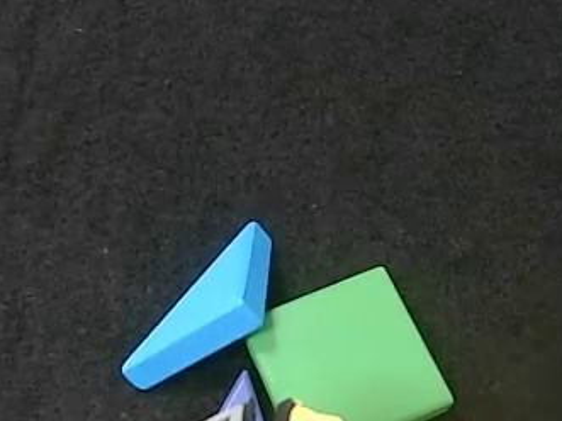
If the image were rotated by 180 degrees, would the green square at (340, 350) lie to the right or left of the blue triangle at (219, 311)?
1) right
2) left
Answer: 2
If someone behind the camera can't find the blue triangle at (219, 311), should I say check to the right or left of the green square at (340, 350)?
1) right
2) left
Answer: 2
